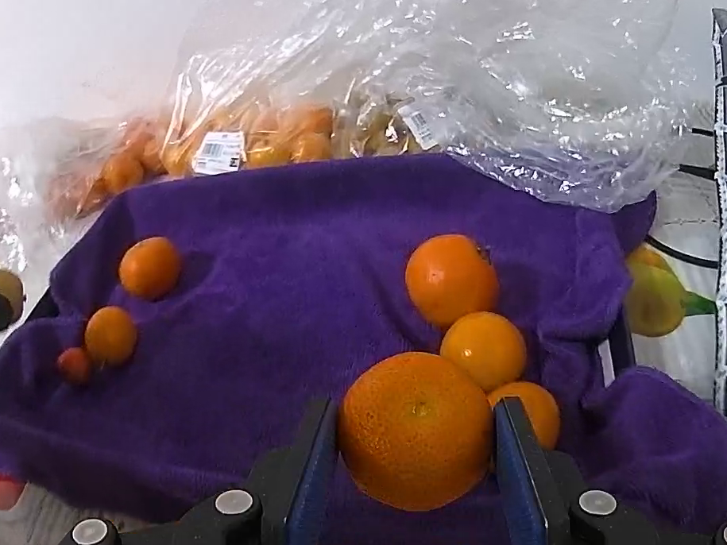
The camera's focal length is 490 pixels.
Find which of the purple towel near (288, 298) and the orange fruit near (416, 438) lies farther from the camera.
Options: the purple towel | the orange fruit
the purple towel
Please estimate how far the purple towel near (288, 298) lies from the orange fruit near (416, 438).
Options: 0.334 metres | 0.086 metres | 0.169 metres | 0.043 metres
0.169 metres
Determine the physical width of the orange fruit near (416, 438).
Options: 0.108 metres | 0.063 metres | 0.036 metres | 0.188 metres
0.036 metres
